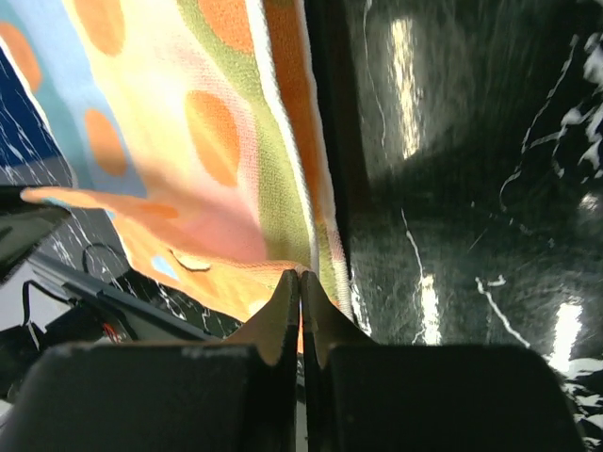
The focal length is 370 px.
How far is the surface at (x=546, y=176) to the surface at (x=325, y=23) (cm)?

Roughly 8.6 centimetres in a straight line.

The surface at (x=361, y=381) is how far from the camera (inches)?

Estimated at 1.3 inches.

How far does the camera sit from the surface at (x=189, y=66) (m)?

Roughly 0.163 metres from the viewpoint.

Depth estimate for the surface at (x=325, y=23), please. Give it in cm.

Maybe 12.4 centimetres.

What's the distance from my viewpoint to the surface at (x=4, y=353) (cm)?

Roughly 45.5 centimetres from the viewpoint.

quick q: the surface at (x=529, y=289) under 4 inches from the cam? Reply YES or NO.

NO.

